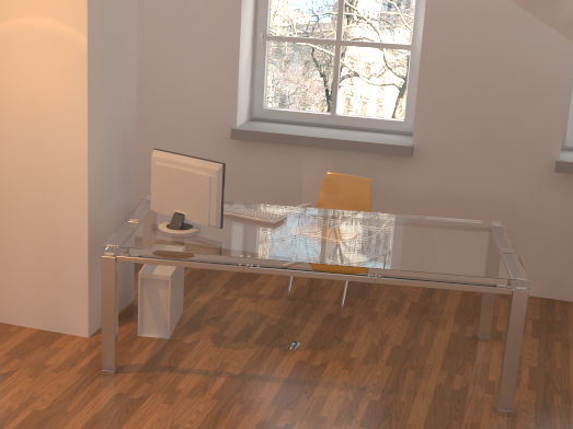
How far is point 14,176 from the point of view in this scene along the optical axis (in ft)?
18.6

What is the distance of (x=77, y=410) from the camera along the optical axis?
16.1 ft

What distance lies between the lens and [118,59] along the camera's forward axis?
5.78 metres

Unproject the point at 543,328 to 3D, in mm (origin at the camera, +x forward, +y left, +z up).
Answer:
(6438, -1662, -744)

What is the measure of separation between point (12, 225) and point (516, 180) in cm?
343

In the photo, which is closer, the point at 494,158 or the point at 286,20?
the point at 494,158

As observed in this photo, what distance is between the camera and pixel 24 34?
5.42m

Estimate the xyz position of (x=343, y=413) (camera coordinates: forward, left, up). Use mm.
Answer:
(5105, -296, -1042)

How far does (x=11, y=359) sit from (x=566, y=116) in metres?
4.15

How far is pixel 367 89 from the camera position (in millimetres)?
9085

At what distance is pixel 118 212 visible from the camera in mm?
6050

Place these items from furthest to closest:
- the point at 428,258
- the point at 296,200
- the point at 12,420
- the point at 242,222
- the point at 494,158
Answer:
the point at 296,200, the point at 494,158, the point at 242,222, the point at 428,258, the point at 12,420

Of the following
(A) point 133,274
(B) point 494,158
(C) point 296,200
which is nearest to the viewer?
(A) point 133,274

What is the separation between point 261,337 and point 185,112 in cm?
214

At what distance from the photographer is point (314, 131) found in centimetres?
724

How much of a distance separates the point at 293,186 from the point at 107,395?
2.67 meters

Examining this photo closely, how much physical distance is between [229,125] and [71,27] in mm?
2120

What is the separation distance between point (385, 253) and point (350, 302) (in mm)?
1413

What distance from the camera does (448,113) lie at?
22.5ft

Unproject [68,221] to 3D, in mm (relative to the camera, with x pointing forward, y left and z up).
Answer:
(5652, 1286, -41)

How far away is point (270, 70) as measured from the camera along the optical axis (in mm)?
9273

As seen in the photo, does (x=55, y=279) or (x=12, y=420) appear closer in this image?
(x=12, y=420)

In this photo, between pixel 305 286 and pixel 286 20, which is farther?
pixel 286 20
